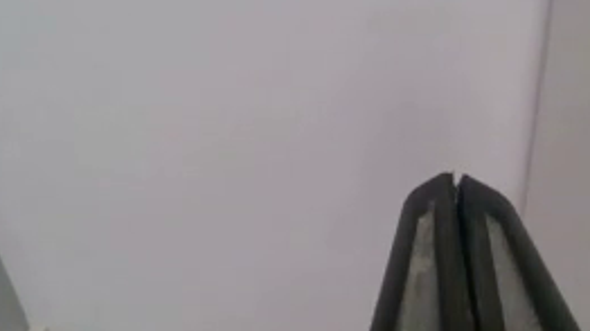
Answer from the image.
Q: From the camera's point of view, is pixel column 579, row 73 or pixel column 417, row 158 farther away? Answer in JSON.
A: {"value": "pixel column 417, row 158"}
Q: Camera distance of pixel column 93, row 316 in millimeters? Answer in JSON.
A: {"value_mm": 810}
Q: I need to know if pixel column 201, row 296 is closer than 300 millimetres to the camera. Answer in JSON.
A: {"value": false}
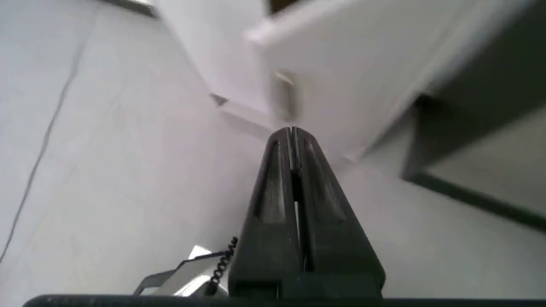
Q: Camera distance of pixel column 66, row 223 in millimeters? Answer in JSON.
A: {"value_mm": 1033}
Q: I need to know if pixel column 84, row 215 is closer than 2000 millimetres to the camera. Answer in JSON.
A: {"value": true}
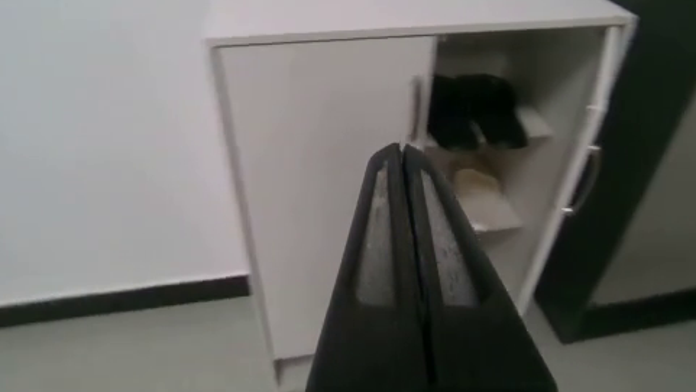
Q: Camera distance of the cabinet near column 394, row 2 in millimeters? Answer in JSON.
A: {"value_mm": 536}
Q: I need to know if the black slippers near column 478, row 110 is closer than 1500 millimetres to the camera. Answer in JSON.
A: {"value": true}
